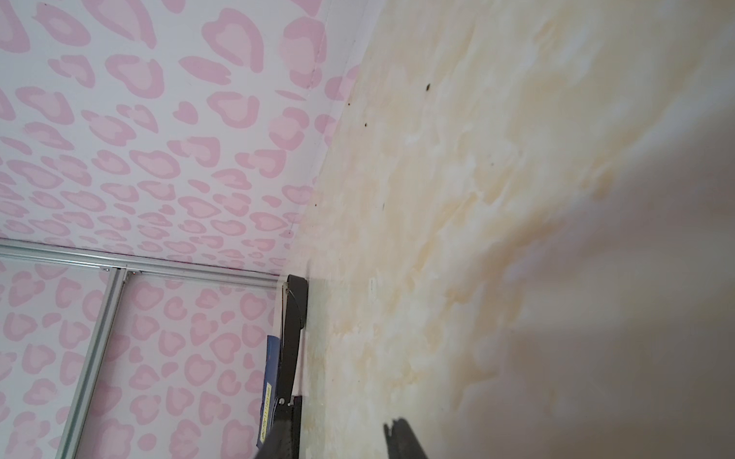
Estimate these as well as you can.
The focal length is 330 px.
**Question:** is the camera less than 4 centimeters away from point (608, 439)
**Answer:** no

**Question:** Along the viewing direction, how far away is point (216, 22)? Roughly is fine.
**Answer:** around 33 centimeters

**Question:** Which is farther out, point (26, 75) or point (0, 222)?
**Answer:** point (0, 222)

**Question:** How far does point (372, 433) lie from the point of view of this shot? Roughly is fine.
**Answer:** around 18 centimeters

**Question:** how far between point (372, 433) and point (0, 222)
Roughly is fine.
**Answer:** around 92 centimeters

